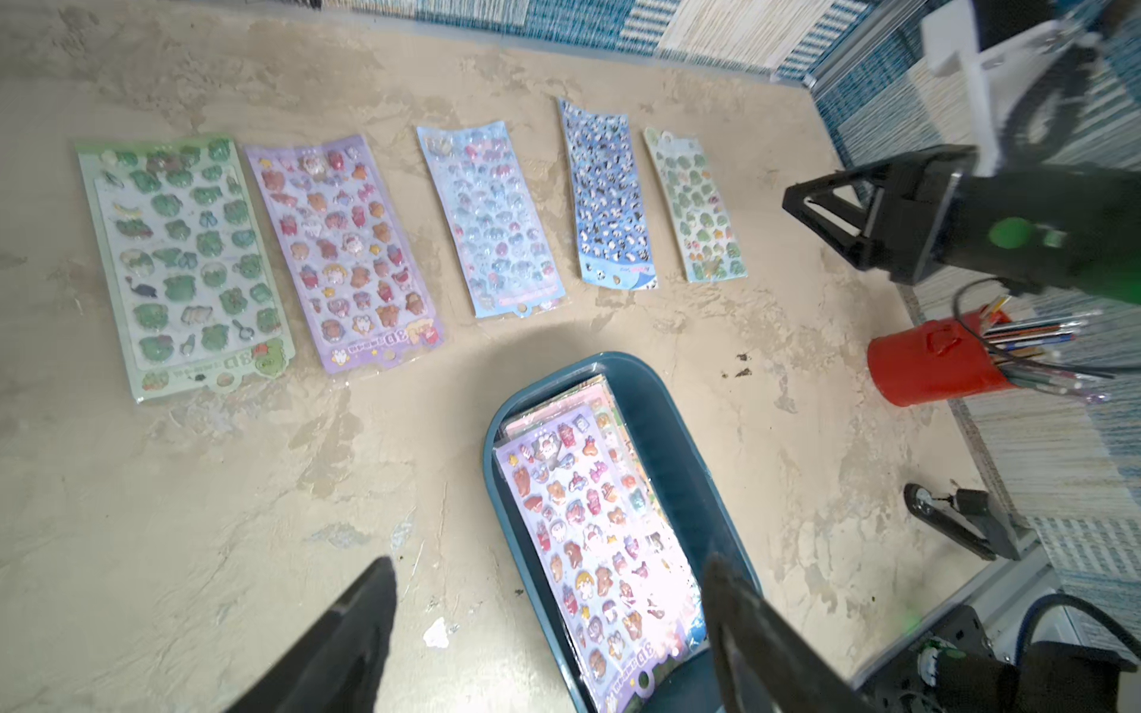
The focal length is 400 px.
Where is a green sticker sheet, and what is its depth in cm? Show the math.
Location: (196, 300)
Edges: (161, 142), (217, 390)
Span in pixels = √((217 − 161)² + (390 − 142)²) = 254 px
Real span ≈ 19.4 cm
Depth = focal length × real span / span in pixels = 400 × 19.4 / 254 = 30.6 cm
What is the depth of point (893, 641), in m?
0.42
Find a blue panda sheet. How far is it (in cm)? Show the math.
Location: (612, 241)
Edges: (590, 112), (621, 289)
Span in pixels = √((621 − 590)² + (289 − 112)²) = 180 px
Real span ≈ 21.4 cm
Depth = focal length × real span / span in pixels = 400 × 21.4 / 180 = 47.6 cm
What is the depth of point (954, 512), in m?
0.47
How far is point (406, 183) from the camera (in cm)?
37.3
